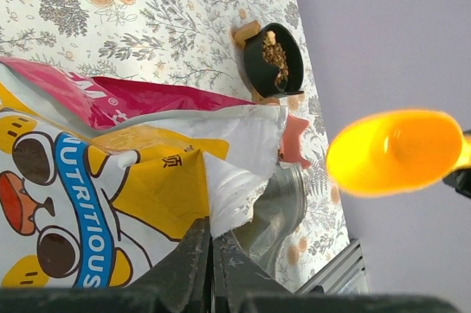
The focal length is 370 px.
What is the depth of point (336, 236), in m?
0.823
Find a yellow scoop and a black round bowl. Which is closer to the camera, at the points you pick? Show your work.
Yellow scoop: pixel (401, 149), depth ≈ 26.6 cm
Black round bowl: pixel (261, 72), depth ≈ 62.8 cm
Depths: 26.6 < 62.8
Answer: yellow scoop
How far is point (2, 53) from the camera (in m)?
0.373
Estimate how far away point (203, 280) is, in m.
0.090
